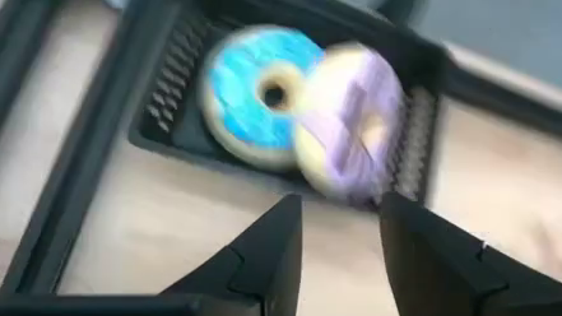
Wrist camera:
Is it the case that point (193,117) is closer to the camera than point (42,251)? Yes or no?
no

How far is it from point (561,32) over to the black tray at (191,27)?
roughly 172.7cm

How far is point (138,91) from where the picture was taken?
roughly 23.6cm

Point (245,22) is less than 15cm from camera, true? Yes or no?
no

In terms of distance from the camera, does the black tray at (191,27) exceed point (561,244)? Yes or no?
no

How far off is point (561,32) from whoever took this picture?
roughly 147.9cm

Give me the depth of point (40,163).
roughly 23.0cm

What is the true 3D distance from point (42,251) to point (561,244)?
roughly 34.0cm

